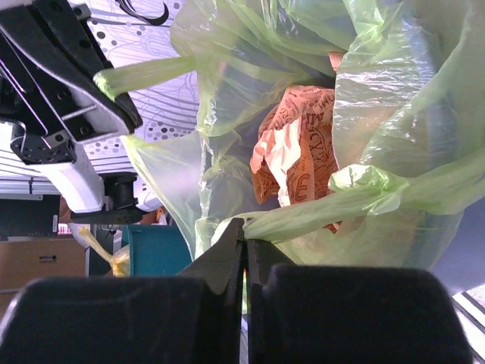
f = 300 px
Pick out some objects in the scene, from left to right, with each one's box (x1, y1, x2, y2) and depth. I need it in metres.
- brown cardboard box: [0, 237, 85, 316]; 3.118 m
- teal bin: [122, 225, 191, 276]; 0.830 m

